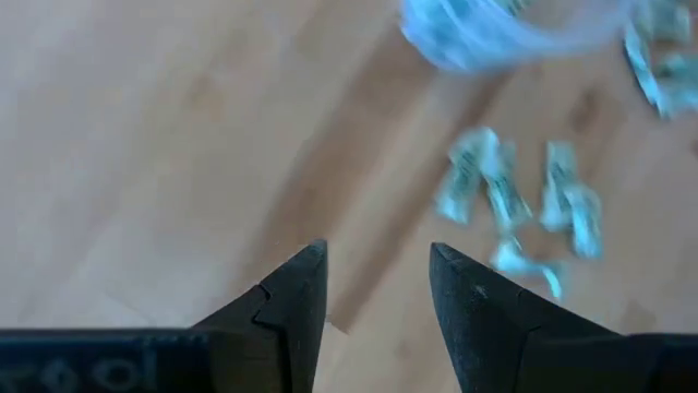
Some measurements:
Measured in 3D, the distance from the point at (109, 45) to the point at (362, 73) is 14 centimeters.
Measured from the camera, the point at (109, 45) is 19 centimeters away.
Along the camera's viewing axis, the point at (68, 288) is 19 centimeters out.
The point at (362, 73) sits 22 centimeters from the camera.
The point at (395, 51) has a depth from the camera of 22 centimeters.
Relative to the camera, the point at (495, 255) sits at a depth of 24 centimeters.
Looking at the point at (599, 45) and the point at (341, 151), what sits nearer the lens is the point at (341, 151).
